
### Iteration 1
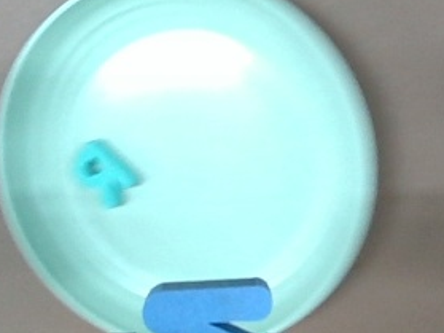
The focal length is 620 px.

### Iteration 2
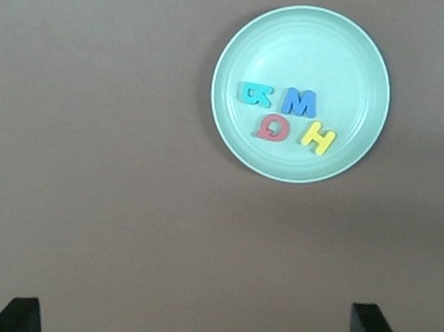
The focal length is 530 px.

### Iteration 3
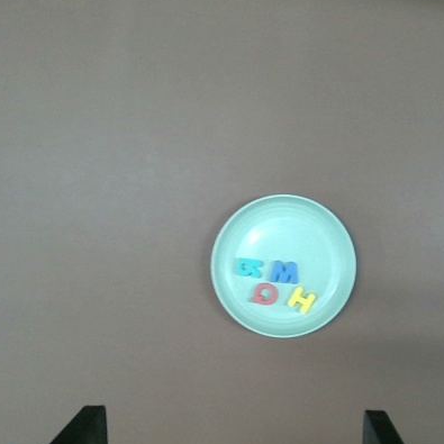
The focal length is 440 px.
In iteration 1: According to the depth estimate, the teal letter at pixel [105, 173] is 13.4 inches from the camera.
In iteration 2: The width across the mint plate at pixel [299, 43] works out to 7.9 inches.
